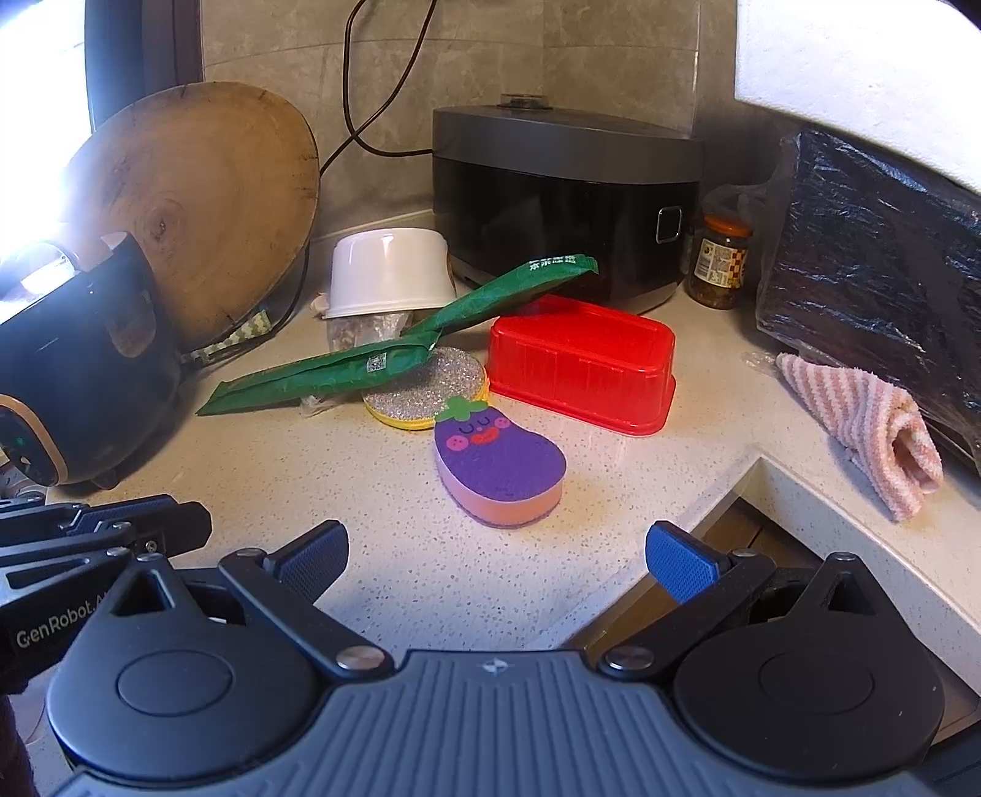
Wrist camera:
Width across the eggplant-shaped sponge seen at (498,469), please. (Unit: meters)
0.100 meters
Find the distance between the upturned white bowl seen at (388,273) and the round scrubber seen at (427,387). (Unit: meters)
0.114 meters
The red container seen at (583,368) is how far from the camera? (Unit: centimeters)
36.5 centimeters
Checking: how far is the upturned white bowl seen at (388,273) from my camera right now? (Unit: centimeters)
40.1 centimeters
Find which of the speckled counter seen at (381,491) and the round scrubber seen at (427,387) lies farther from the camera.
the round scrubber
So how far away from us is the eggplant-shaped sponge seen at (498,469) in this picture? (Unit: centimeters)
29.9 centimeters
